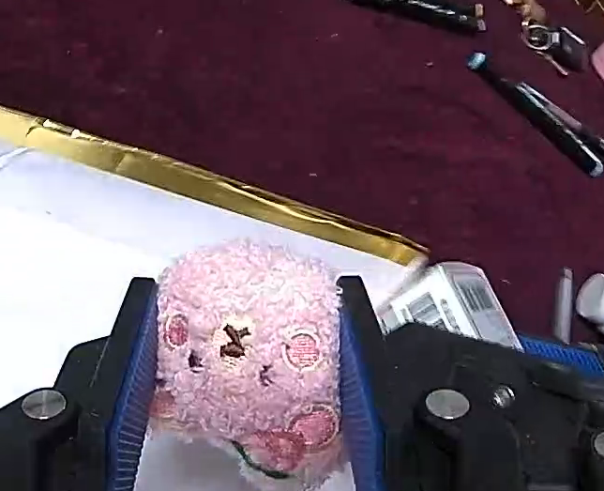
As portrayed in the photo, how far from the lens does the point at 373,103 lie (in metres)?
0.326

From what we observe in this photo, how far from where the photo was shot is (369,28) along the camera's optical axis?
0.369 meters

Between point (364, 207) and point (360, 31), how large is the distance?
0.482 ft

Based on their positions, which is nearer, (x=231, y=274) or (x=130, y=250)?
(x=231, y=274)

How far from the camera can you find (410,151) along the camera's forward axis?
1.052ft

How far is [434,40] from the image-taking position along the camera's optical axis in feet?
1.338

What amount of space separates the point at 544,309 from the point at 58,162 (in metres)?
0.271

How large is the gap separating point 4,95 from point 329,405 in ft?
0.588

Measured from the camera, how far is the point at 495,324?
170mm

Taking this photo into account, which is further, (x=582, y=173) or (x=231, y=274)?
(x=582, y=173)

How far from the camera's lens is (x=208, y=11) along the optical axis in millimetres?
291

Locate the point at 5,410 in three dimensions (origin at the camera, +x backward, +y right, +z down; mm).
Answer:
(-74, -42, 26)

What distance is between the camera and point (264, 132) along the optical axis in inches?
10.52

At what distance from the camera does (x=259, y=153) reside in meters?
0.260

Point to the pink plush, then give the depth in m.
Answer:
[252,366], 0.109 m

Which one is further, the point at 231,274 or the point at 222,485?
the point at 222,485

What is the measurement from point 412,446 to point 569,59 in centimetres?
56.3

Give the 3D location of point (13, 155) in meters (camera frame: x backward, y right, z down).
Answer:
(-0.170, -0.094, -0.027)
